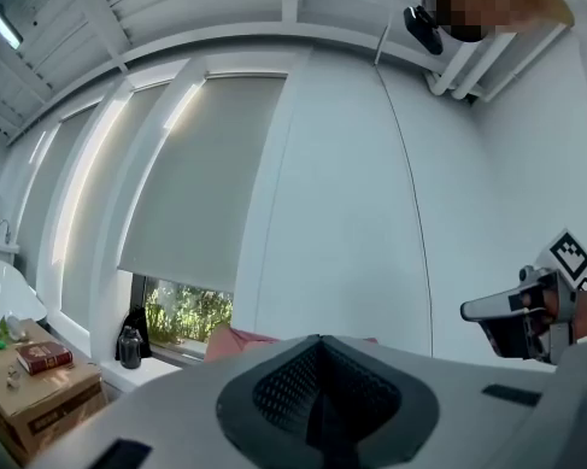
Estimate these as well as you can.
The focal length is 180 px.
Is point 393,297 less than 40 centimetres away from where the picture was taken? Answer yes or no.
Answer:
no
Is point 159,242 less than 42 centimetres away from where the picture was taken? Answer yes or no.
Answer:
no
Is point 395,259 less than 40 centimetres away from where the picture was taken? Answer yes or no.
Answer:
no
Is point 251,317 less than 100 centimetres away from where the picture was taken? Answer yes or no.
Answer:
yes
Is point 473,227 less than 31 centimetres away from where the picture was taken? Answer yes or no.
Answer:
no
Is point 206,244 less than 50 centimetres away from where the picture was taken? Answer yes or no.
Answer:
no
